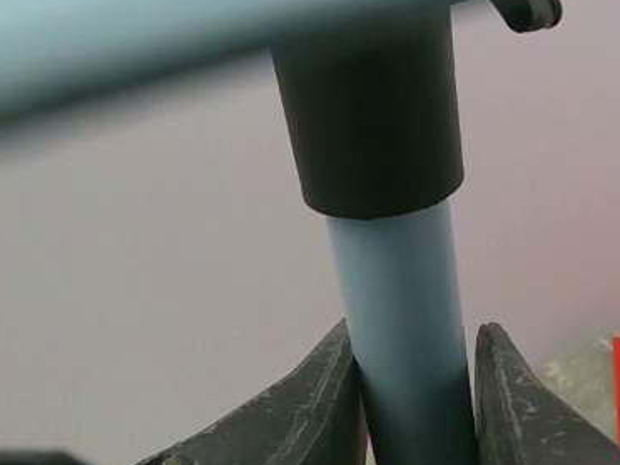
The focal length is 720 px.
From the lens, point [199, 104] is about 0.52 metres away.
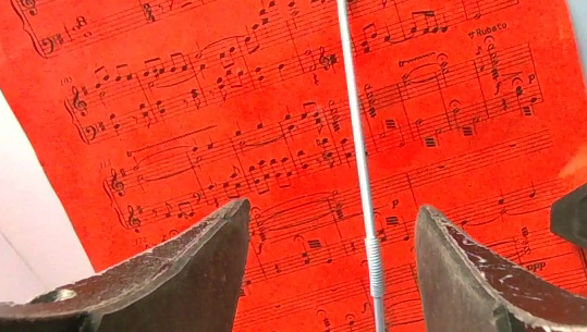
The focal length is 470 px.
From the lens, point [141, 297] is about 0.08 metres away.
